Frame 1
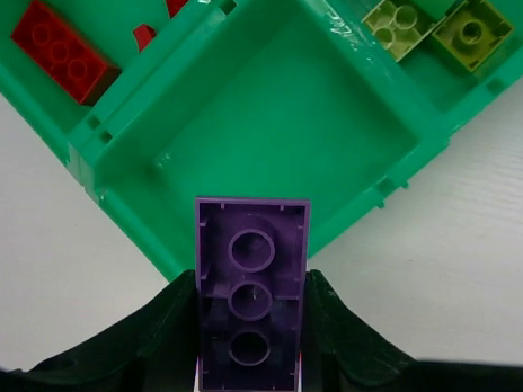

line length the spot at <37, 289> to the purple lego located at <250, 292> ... 26.9 centimetres.
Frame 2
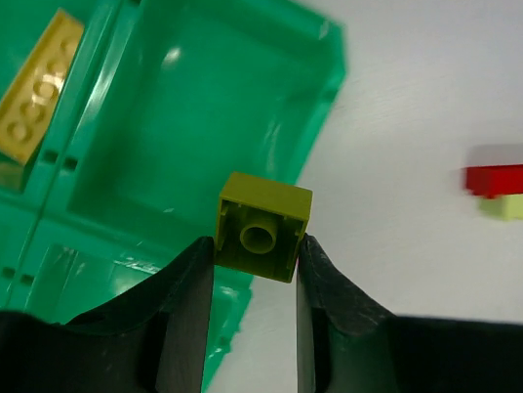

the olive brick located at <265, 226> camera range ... 13.4 centimetres.
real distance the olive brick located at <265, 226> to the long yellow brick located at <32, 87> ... 18.9 centimetres.
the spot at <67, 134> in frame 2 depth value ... 19.9 centimetres.
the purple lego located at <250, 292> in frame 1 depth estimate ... 13.0 centimetres.
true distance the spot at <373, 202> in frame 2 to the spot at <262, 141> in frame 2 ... 11.1 centimetres.
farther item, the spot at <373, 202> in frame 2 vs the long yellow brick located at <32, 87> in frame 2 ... The spot at <373, 202> in frame 2.
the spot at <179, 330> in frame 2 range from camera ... 9.1 centimetres.
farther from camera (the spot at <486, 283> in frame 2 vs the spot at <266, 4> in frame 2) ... The spot at <486, 283> in frame 2.
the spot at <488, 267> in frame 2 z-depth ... 35.5 centimetres.
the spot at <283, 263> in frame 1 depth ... 13.0 centimetres.
